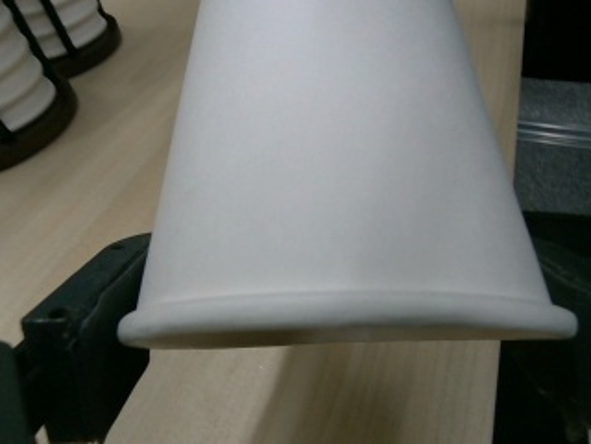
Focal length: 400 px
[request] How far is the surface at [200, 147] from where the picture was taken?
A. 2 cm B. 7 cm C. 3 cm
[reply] B. 7 cm
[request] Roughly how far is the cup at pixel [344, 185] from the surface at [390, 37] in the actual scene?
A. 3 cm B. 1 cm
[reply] A. 3 cm
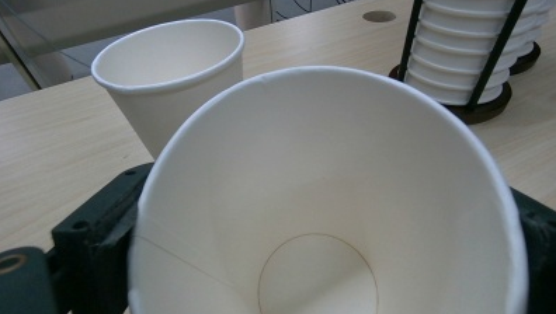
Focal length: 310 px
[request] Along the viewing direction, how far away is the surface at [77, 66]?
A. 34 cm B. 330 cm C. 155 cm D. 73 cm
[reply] C. 155 cm
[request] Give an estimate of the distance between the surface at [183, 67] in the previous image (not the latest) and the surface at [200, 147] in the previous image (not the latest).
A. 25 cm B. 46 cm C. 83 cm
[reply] A. 25 cm
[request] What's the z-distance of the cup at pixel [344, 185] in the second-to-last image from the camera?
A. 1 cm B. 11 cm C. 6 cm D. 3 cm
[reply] C. 6 cm
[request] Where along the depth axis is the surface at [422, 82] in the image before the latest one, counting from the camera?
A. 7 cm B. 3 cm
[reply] A. 7 cm
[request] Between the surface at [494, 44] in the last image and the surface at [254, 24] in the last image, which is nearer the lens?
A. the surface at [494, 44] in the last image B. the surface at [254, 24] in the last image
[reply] A. the surface at [494, 44] in the last image
